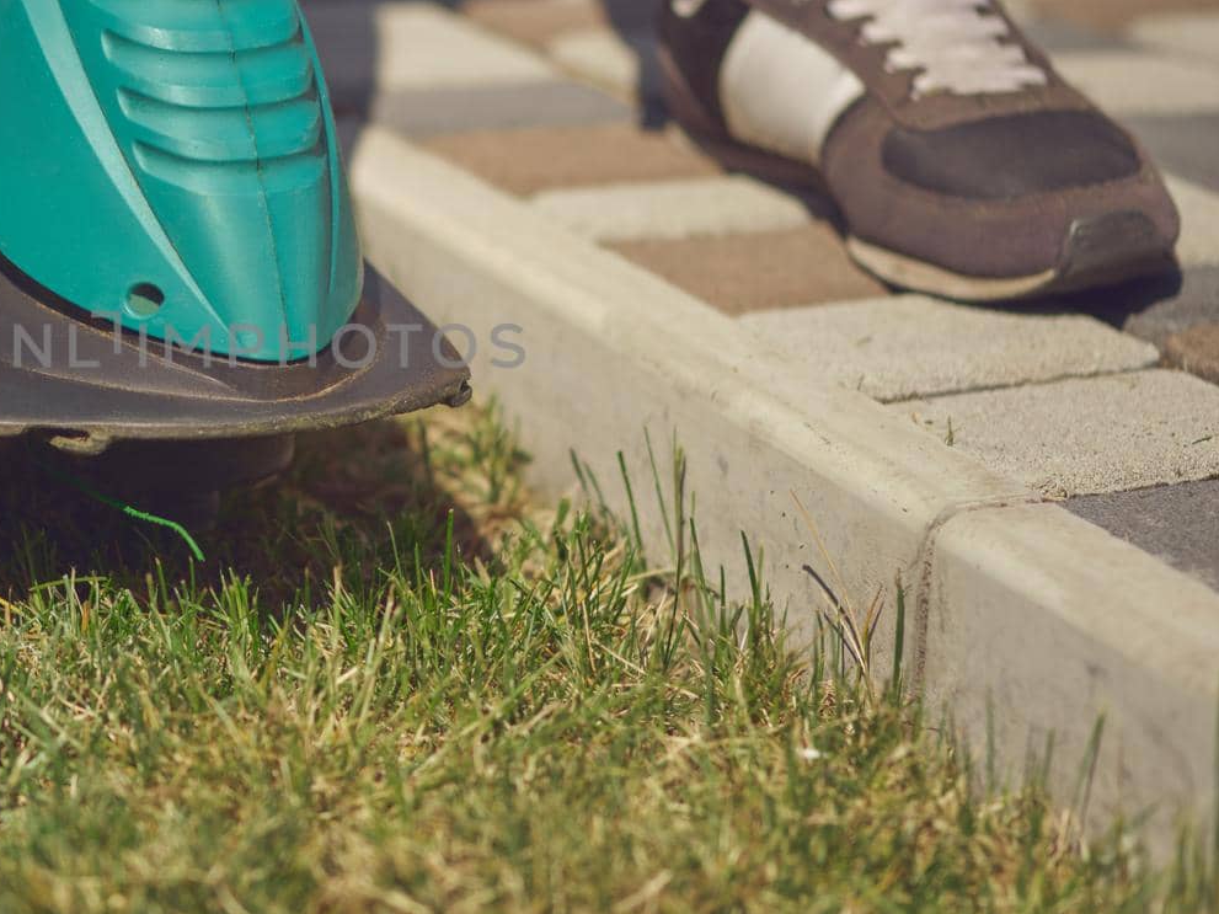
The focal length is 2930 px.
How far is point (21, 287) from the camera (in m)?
1.061
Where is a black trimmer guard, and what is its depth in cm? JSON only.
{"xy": [47, 381], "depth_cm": 101.9}
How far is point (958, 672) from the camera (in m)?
0.993
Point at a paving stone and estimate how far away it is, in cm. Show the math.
Position in the image: (945, 346)
Endpoints: (744, 322), (1158, 353)
Span in the image = √((1158 - 744)² + (353 - 322)²) = 415 px
Real span ≈ 16.1 cm
Depth = focal length × real span / span in the image = 2930 × 16.1 / 415 = 113.7 cm
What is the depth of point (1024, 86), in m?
1.205
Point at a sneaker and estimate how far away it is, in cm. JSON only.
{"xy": [905, 96], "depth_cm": 120.4}
